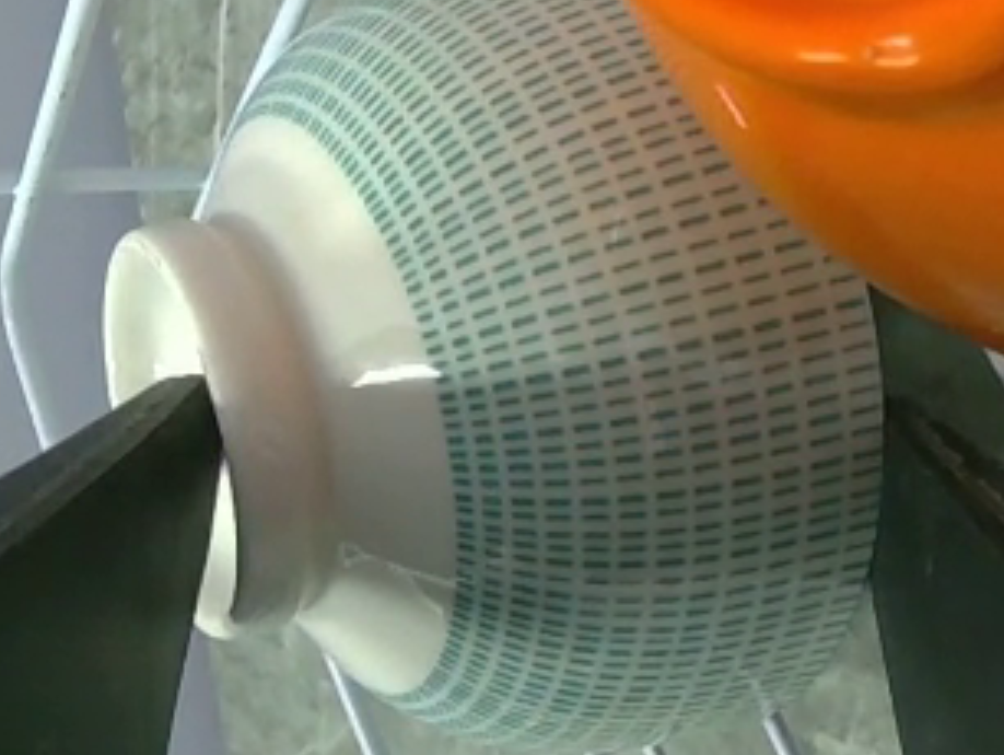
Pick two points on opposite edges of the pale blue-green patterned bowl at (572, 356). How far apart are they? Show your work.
Real span: about 8.6 cm
Edges: (248, 109), (747, 710)
Span in the image = sqrt((747 - 248)^2 + (710 - 109)^2) = 781 px
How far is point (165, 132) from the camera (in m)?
0.35
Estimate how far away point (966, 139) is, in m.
0.07
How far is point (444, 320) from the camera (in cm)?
12.3
